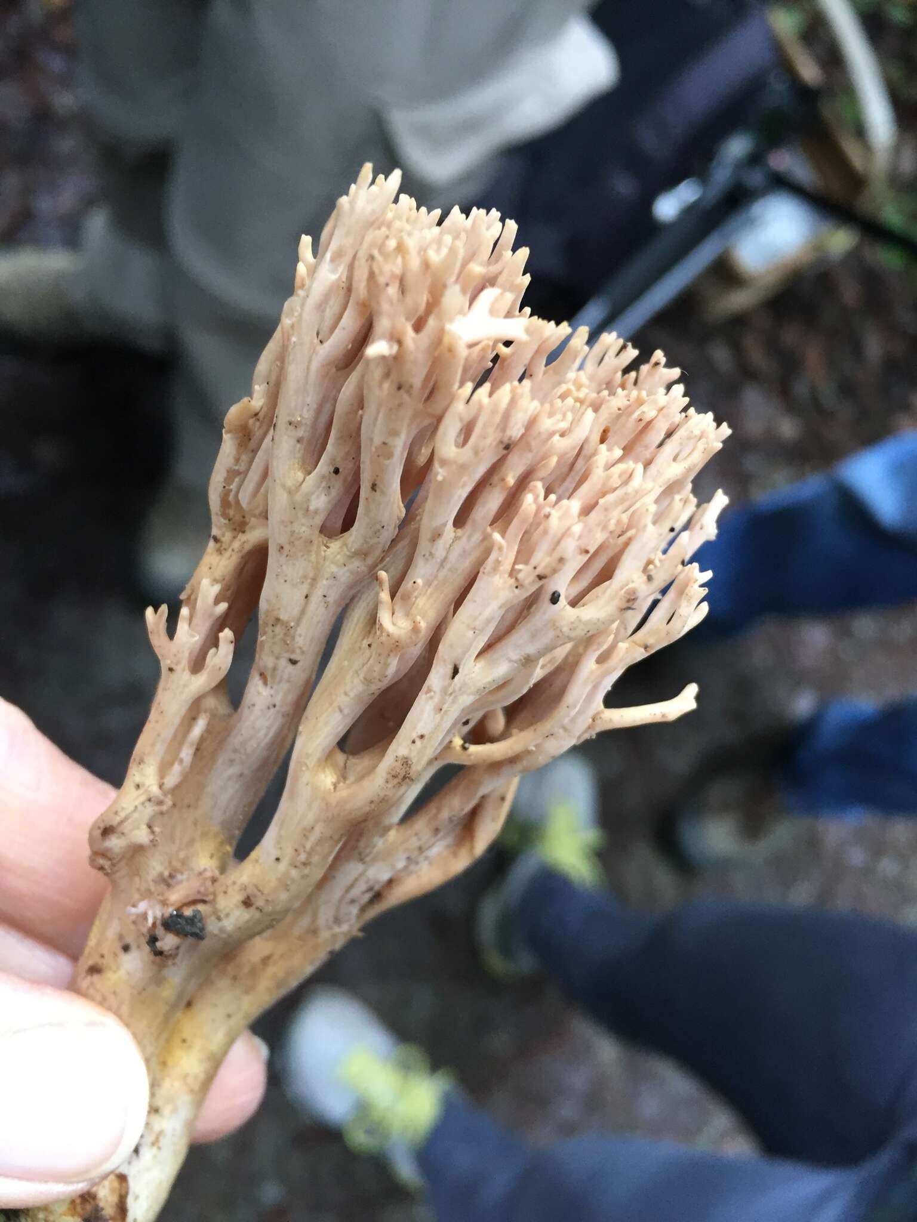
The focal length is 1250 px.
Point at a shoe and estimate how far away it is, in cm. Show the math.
Location: (539, 845)
Endpoints: (491, 972), (583, 756)
Apparent size = √((583 − 491)² + (972 − 756)²) = 235 px
Actual size ≈ 24.0 cm
Depth = focal length × actual size ÷ apparent size = 1250 × 24.0 ÷ 235 = 127.7 cm
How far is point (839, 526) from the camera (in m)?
1.06
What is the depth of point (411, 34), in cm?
79.3
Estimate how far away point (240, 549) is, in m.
0.64
